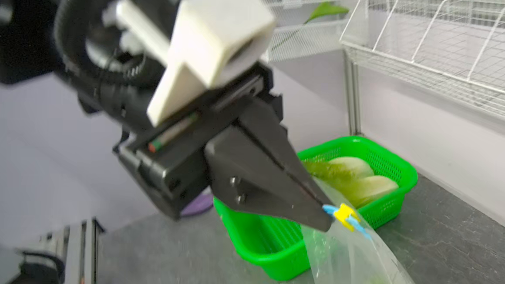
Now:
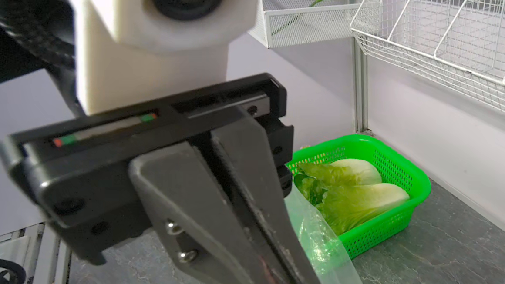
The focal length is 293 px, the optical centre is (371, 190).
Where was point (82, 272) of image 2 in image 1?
[108, 267]
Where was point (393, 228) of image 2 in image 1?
[385, 216]
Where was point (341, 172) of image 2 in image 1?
[338, 169]
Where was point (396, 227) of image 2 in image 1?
[388, 214]
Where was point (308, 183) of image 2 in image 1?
hidden
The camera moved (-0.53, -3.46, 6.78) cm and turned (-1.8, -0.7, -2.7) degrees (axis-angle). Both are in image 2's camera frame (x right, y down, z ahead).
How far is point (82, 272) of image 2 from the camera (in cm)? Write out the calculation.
Match in image 1: (108, 267)
Lens distortion: small, but non-square pixels can throw off triangulation
Estimated depth ≈ 50.4 cm
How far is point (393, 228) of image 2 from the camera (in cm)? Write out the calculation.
Match in image 1: (385, 216)
Lens distortion: small
With the camera's turn undone = (385, 216) rotated by (1.8, 0.7, 2.7) degrees = (388, 207)
Shift in y = 207 - 228 = -21 px
Pixels from centre = 207 - 190 = 17 px
Depth = (focal length * move down - pixels from centre * move ahead) / shift = (293 * (-3.46) - 17 * 6.78) / (-21) = (-1013.78 - 115.26) / (-21) = -1129.04 / (-21) = 53.8 cm
